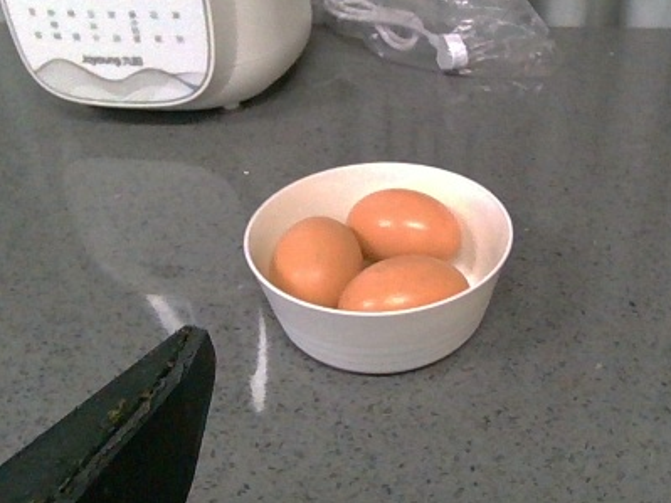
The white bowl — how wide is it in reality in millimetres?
111 mm.
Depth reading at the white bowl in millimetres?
266 mm.
